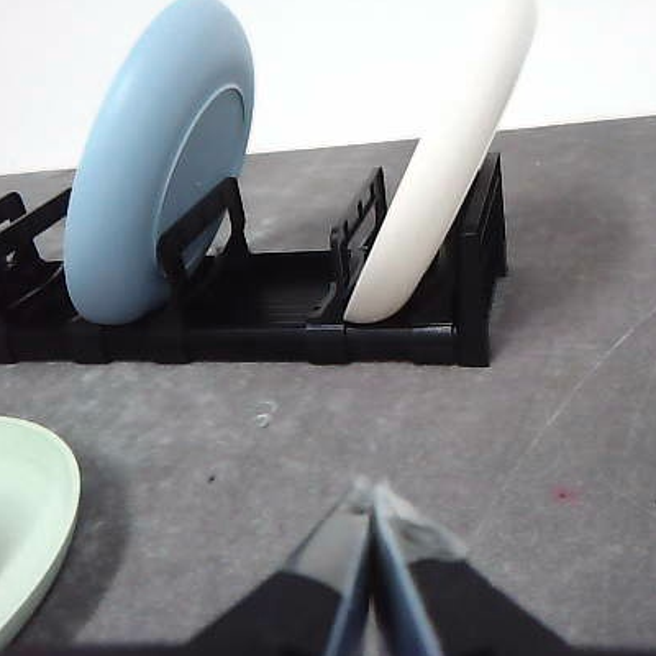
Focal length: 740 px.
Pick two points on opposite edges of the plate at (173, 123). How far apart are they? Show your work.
Real size ≈ 18.4 cm
Opposite edges: (77, 310), (234, 18)
Size in pixels = √((234 - 77)² + (310 - 18)²) = 332 px
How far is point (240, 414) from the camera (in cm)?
39.9
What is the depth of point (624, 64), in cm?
72.3
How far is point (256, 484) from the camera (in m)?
0.343
